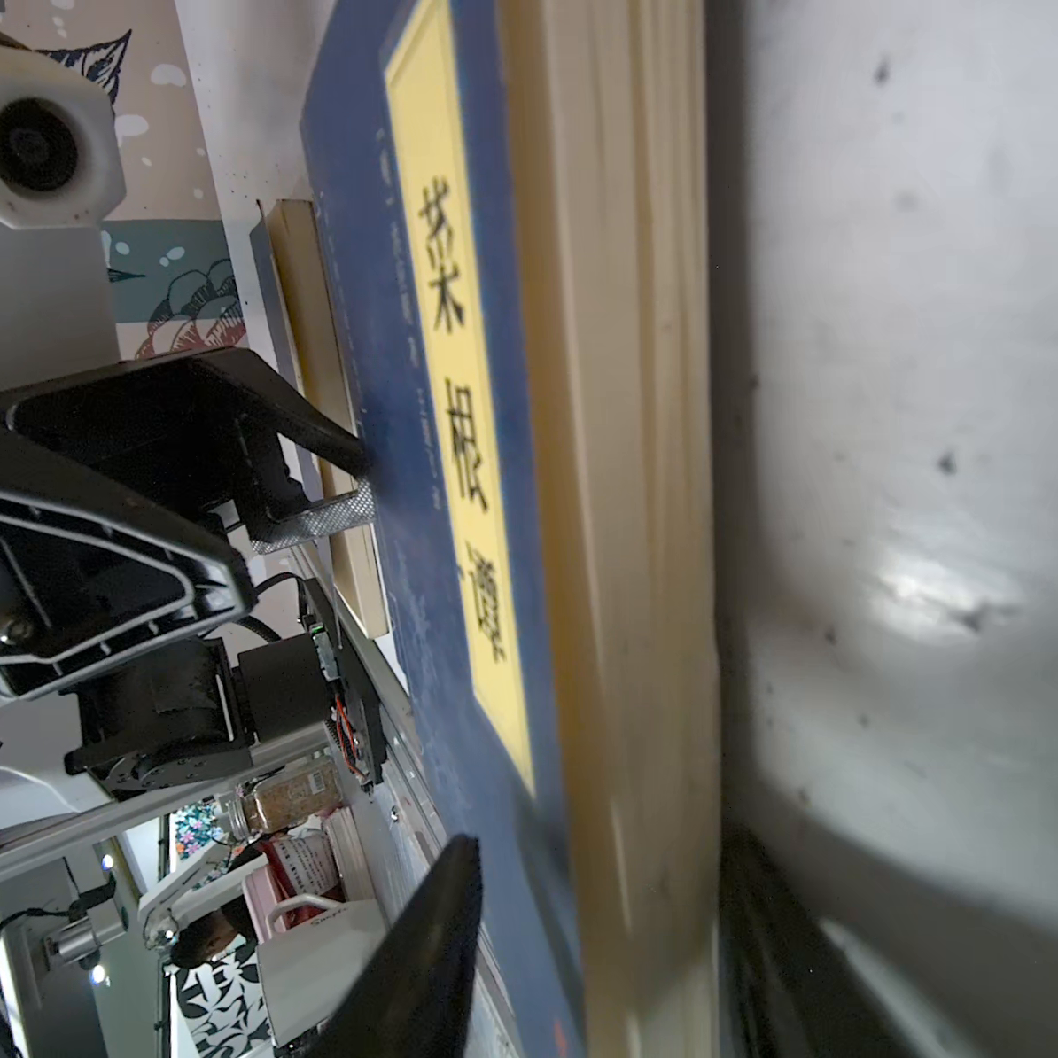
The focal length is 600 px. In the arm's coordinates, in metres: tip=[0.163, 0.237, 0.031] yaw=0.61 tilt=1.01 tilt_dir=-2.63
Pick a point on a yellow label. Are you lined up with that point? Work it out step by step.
Yellow label: at (443, 304)
Going straight down, the gripper lands at: (696, 805)
Error right in the image ≈ -0.025 m
Error up in the image ≈ 0.077 m
Image right, in the arm's axes = (cos(yaw), sin(yaw)) = (cos(0.61), sin(0.61)) = (0.820, 0.573)
Image up, in the arm's axes = (-sin(yaw), cos(yaw)) = (-0.573, 0.820)
Move = error right × image right + error up × image up = -0.025 × (0.820, 0.573) + 0.077 × (-0.573, 0.820) = (-0.065, 0.049) m
New position = tip + move = (0.163, 0.237) + (-0.065, 0.049) = (0.098, 0.286) m
Distance to move = √((-0.065)² + 0.049²) = 0.081 m
Lined up (within 0.02 m)? 0.081 ≥ 0.02, so no
